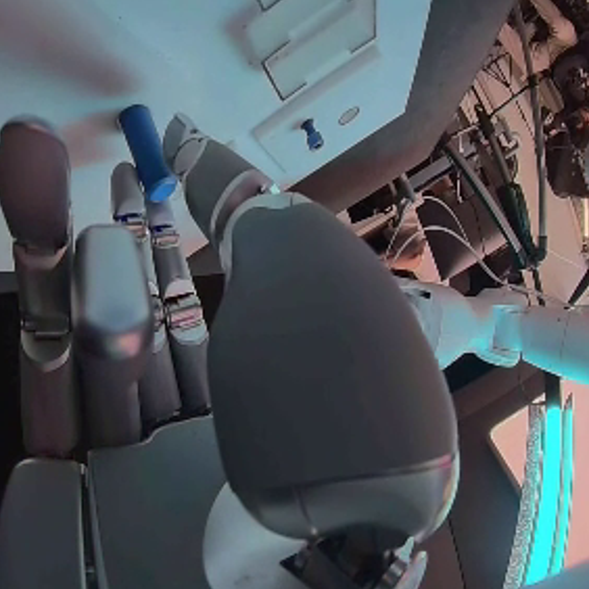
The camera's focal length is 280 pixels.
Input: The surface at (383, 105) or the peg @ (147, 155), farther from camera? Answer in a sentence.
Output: For the surface at (383, 105) versus the peg @ (147, 155), the deeper object is the surface at (383, 105).
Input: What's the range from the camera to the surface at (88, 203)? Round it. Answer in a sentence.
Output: The camera is separated from the surface at (88, 203) by 16 cm.
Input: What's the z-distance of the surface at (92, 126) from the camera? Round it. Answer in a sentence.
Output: From the lens, the surface at (92, 126) is about 11 cm away.
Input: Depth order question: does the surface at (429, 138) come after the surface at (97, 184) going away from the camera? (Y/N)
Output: Y
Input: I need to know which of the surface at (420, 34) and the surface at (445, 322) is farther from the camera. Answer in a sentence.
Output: Seen from the camera, of the surface at (420, 34) and the surface at (445, 322) the further one is the surface at (445, 322).
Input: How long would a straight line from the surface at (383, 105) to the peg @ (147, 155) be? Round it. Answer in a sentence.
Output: The distance separating the surface at (383, 105) and the peg @ (147, 155) is roughly 26 cm.
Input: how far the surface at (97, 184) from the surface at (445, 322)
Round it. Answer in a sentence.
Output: The distance separating the surface at (97, 184) and the surface at (445, 322) is roughly 46 cm.
